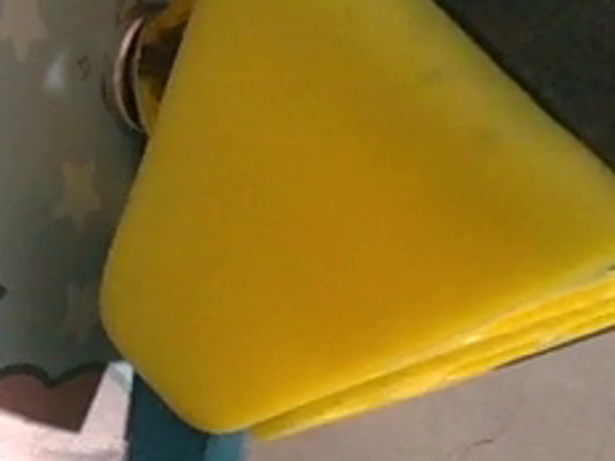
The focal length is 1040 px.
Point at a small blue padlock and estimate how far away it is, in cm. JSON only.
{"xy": [184, 443], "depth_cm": 8.7}
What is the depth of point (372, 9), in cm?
6.2
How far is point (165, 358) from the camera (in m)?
0.082
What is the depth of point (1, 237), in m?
0.088
